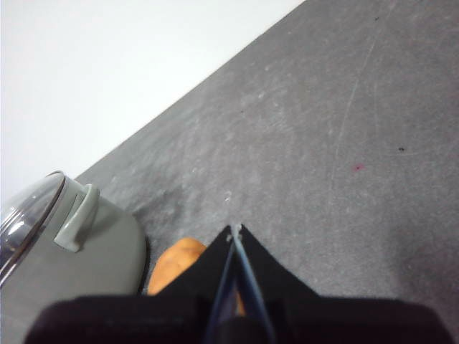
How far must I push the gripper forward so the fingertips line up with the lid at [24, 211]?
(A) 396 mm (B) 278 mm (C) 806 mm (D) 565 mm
(B)
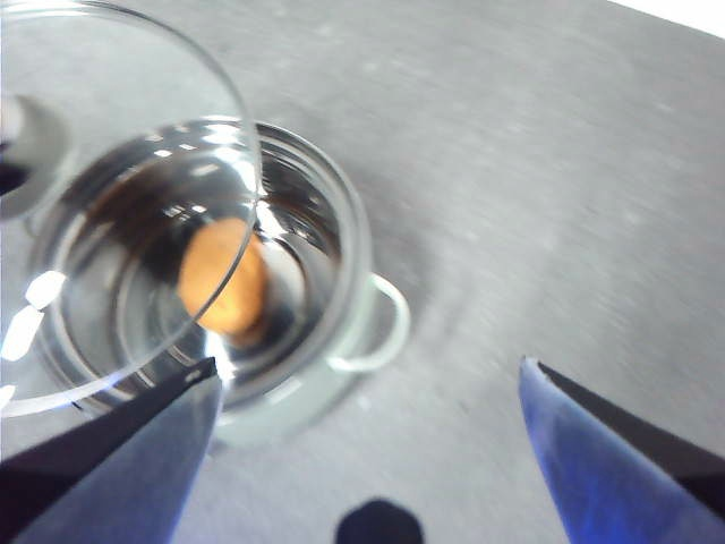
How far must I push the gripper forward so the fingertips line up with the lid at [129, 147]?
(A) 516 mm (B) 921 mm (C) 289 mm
(C)
